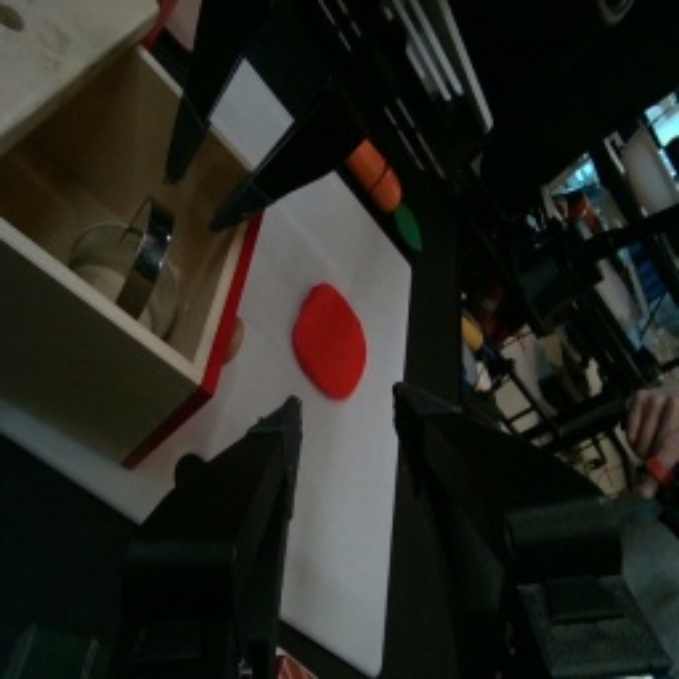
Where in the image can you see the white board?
[316,531]

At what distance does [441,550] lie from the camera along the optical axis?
11.0 centimetres

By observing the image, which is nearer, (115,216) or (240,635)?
(240,635)

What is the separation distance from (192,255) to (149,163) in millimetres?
48

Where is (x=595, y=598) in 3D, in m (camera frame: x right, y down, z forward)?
(0.043, 0.033, 0.069)

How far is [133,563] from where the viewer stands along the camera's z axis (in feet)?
0.229

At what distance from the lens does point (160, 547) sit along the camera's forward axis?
0.071m

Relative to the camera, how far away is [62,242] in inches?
9.55

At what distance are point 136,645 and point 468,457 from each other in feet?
0.225

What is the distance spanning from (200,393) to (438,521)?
106mm

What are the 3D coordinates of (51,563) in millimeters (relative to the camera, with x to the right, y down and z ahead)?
(-137, 80, 195)

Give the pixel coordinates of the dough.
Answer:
(332, 340)

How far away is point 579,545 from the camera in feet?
0.233

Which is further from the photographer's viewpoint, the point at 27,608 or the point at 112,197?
the point at 112,197

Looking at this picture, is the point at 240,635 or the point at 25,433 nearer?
the point at 240,635

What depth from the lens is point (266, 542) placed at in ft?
0.366

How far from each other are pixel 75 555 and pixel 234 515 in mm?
176

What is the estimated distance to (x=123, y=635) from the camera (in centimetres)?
6.8

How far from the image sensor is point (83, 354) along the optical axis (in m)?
0.167
